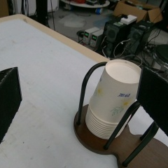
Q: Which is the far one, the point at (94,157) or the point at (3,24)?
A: The point at (3,24).
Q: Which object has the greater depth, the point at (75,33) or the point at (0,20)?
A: The point at (75,33).
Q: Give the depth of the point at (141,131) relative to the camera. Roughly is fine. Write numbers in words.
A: Three hundred eighteen millimetres.
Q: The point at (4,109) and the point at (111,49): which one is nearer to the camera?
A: The point at (4,109).
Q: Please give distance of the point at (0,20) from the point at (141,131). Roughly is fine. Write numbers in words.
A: Six hundred seventy millimetres.
